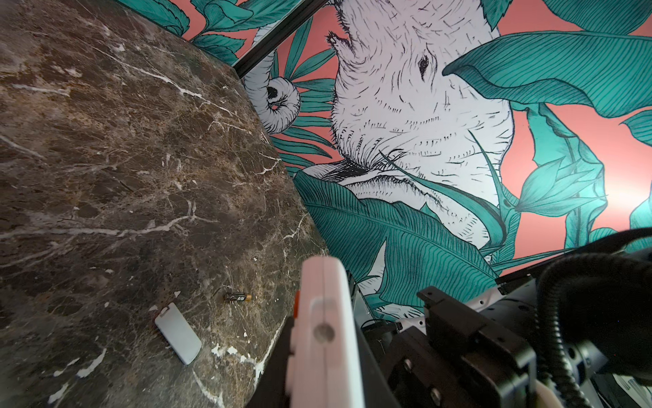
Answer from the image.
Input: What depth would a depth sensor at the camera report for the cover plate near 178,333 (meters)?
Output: 0.245
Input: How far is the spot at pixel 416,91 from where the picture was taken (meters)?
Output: 0.643
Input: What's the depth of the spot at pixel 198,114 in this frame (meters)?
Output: 0.447
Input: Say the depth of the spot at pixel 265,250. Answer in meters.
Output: 0.443
